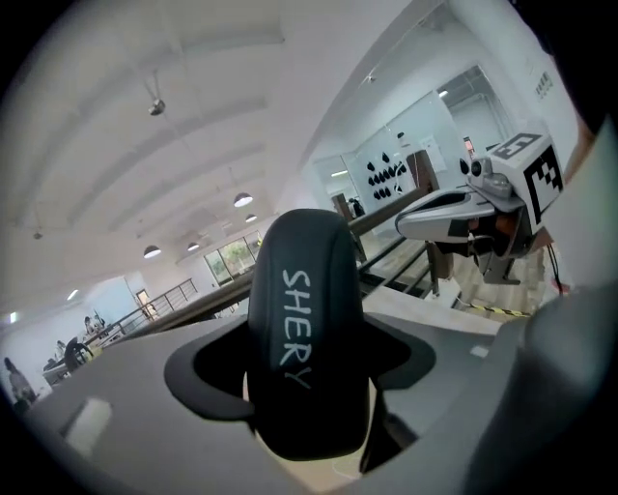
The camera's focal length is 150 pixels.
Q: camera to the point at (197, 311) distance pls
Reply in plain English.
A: I'd estimate 0.45 meters.
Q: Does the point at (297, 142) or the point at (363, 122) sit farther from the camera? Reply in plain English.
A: The farther one is the point at (363, 122).
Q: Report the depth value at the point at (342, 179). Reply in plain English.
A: About 3.98 meters from the camera.
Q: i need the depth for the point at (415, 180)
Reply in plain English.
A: Looks like 0.98 meters.
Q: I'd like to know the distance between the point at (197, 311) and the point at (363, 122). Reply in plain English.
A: Roughly 4.47 meters in a straight line.
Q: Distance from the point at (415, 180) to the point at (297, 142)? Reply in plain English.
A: Roughly 2.10 meters in a straight line.
